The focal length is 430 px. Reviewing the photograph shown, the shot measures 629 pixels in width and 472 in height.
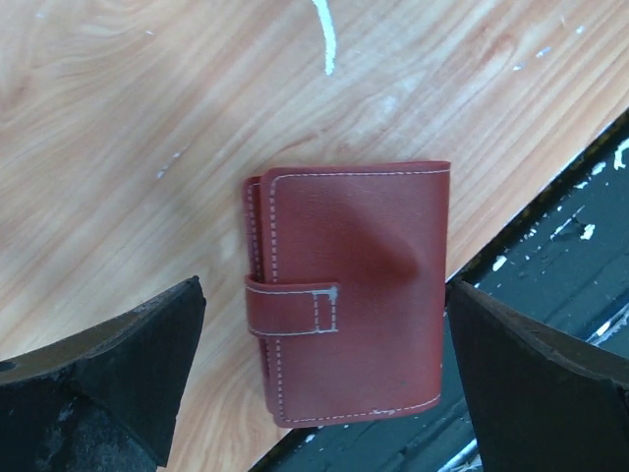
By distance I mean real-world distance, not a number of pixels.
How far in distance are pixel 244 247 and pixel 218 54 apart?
73mm

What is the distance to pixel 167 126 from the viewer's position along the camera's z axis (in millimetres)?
160

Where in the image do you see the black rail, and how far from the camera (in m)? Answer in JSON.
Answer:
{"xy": [612, 256], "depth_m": 0.189}

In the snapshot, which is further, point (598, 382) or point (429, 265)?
point (429, 265)

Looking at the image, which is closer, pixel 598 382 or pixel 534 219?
pixel 598 382

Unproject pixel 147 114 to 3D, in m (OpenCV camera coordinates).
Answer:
(-0.061, -0.045, 0.159)

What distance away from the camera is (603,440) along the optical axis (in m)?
0.064

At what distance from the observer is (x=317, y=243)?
0.149 metres

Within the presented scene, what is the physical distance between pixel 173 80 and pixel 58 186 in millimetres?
60

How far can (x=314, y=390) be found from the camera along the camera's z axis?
16.4 centimetres

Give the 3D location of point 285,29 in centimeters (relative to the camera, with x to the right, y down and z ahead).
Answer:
(-1.0, -7.5, 15.5)

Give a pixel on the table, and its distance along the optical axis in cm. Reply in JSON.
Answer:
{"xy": [53, 147], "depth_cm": 15.9}

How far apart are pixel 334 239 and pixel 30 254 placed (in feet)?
0.393

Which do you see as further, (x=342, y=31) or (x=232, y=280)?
(x=232, y=280)

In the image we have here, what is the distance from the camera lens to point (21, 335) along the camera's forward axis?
17.7 cm

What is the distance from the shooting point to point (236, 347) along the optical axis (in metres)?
0.186

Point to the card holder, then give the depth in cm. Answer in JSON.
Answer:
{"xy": [353, 285], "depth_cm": 15.4}

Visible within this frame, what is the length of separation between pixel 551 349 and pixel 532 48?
128 millimetres

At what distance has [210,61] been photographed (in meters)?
0.156

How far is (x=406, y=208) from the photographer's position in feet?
0.487
